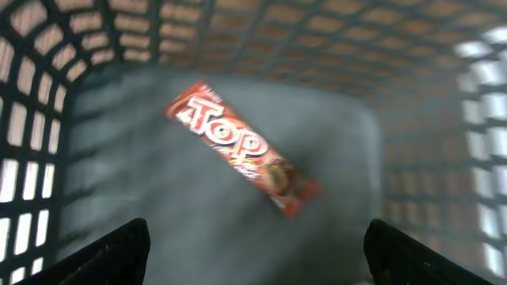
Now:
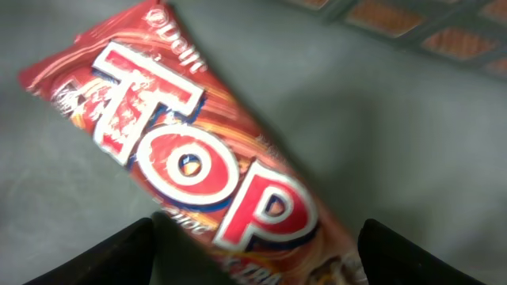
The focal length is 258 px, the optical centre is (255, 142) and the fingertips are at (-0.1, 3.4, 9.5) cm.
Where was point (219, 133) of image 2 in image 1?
[230, 120]
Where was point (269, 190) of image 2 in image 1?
[249, 138]
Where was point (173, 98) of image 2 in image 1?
[214, 111]
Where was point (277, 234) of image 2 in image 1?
[254, 152]
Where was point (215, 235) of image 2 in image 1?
[233, 154]
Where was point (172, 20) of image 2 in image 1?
[210, 87]
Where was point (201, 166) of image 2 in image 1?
[226, 131]
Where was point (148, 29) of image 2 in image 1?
[202, 91]
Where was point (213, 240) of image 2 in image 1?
[232, 155]
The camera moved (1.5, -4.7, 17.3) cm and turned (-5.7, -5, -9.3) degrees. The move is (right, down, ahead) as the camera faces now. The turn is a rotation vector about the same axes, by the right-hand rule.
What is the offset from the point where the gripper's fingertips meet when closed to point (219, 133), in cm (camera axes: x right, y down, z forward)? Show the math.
Same point in image 1: (230, 120)
Lens distortion: small
With the camera's turn undone = (230, 120) rotated by (5.7, 5, 9.3) degrees = (258, 92)
Shift in y = 92 - 133 = -41 px
Pixels from centre = 92 - 142 = -50 px
Depth = (focal length * move down - pixels from centre * move ahead) / shift = (258 * (-4.7) - (-50) * 17.3) / (-41) = (-1212.6 - (-865)) / (-41) = -347.6 / (-41) = 8.5 cm
Right of the camera = (x - centre x) * depth / focal length = (219 - 255) * 8.5 / 258 = -1.2 cm
Down from the camera = (y - centre y) * depth / focal length = (133 - 142) * 8.5 / 258 = -0.3 cm
Offset = (right, down, depth) - fingertips = (-1.2, -0.3, 8.5) - (-0.1, 3.4, 9.5) = (-1.1, -3.7, -1.0) cm
Would the fingertips close on that exact spot? no
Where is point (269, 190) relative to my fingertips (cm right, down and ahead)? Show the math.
Same point in image 1: (249, 138)
Lens distortion: small
With the camera's turn undone = (249, 138) rotated by (5.7, 5, 9.3) degrees = (274, 113)
Shift in y = 113 - 190 = -77 px
Pixels from centre = 113 - 142 = -29 px
Depth = (focal length * move down - pixels from centre * move ahead) / shift = (258 * (-4.7) - (-29) * 17.3) / (-77) = (-1212.6 - (-501.7)) / (-77) = -710.9 / (-77) = 9.2 cm
Right of the camera = (x - centre x) * depth / focal length = (269 - 255) * 9.2 / 258 = 0.5 cm
Down from the camera = (y - centre y) * depth / focal length = (190 - 142) * 9.2 / 258 = 1.7 cm
Offset = (right, down, depth) - fingertips = (0.5, 1.7, 9.2) - (-0.1, 3.4, 9.5) = (0.6, -1.7, -0.3) cm
Would the fingertips close on that exact spot? maybe
